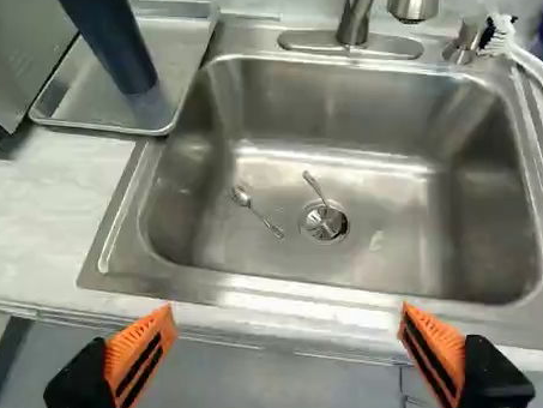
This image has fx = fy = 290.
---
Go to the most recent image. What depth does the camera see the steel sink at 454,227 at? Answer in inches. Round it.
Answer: 21
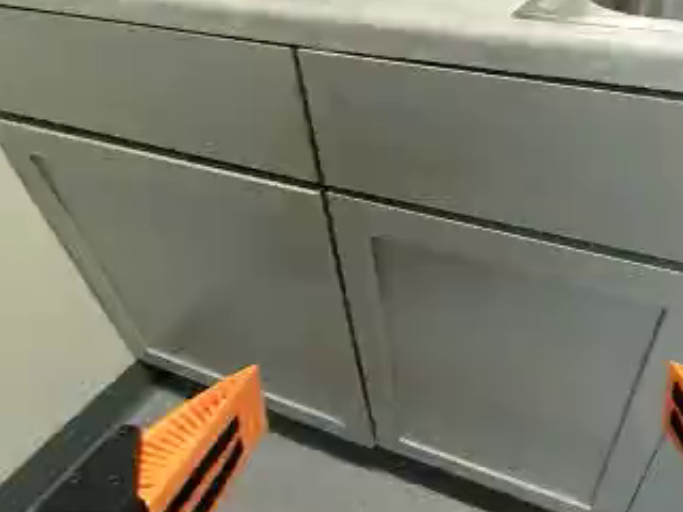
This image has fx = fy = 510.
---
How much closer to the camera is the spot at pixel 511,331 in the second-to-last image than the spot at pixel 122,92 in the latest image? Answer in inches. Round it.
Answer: 16
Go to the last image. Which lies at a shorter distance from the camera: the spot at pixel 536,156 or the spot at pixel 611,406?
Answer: spot at pixel 536,156
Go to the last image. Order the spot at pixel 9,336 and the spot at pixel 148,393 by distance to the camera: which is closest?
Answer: spot at pixel 9,336
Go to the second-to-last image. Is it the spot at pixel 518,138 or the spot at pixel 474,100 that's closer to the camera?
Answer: spot at pixel 518,138
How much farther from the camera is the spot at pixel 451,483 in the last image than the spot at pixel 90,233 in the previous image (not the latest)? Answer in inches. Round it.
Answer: 23
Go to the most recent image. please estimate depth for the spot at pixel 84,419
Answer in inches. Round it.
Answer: 47
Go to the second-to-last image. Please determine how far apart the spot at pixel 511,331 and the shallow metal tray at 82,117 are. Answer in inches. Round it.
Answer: 27
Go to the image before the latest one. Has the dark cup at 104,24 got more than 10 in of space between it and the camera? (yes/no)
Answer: Yes
